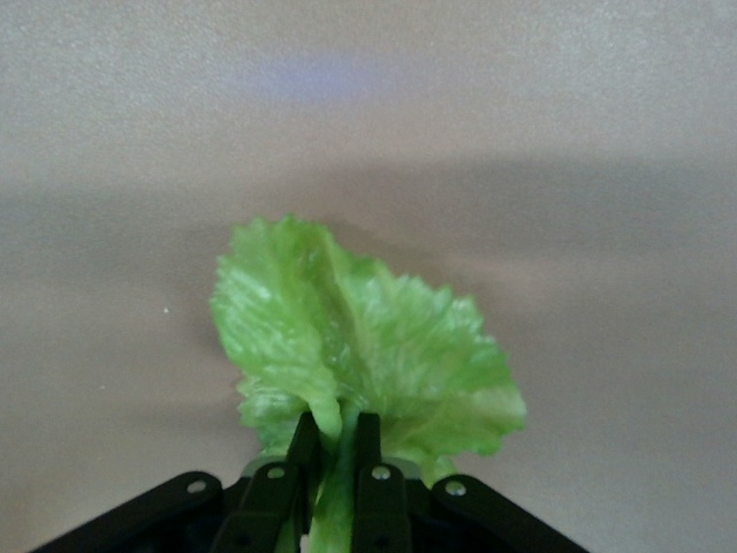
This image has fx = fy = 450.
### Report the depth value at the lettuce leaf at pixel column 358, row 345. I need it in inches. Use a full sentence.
The range from the camera to the lettuce leaf at pixel column 358, row 345 is 5.6 in.

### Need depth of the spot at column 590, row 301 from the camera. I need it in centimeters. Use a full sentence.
The spot at column 590, row 301 has a depth from the camera of 15.6 cm.

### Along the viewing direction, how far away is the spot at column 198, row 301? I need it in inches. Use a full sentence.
Measured from the camera, the spot at column 198, row 301 is 5.9 in away.

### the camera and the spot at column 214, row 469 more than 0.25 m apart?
no

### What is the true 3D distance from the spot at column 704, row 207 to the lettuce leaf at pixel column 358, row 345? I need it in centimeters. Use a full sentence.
Measured in 3D, the distance from the spot at column 704, row 207 to the lettuce leaf at pixel column 358, row 345 is 12.3 cm.

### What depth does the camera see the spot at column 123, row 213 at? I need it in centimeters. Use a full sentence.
Relative to the camera, the spot at column 123, row 213 sits at a depth of 13.9 cm.

